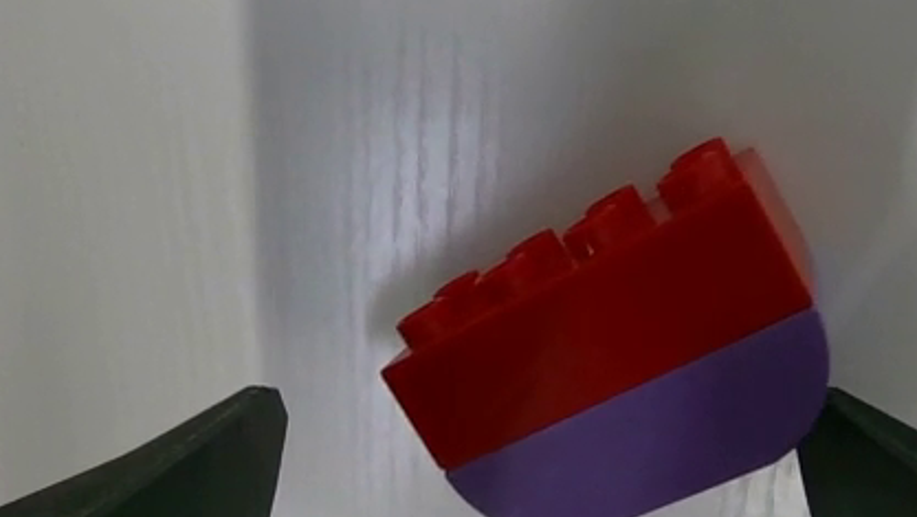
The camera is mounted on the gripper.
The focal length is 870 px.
If the image is covered over from the top downward, is the purple rounded brick at (647, 434) hidden before the red brick at (592, 311)?
(a) no (b) yes
Answer: (a)
Taking image rows numbered from the top, is the row of the red brick at (592, 311) minus the row of the purple rounded brick at (647, 434) positive or negative?
(a) negative (b) positive
Answer: (a)
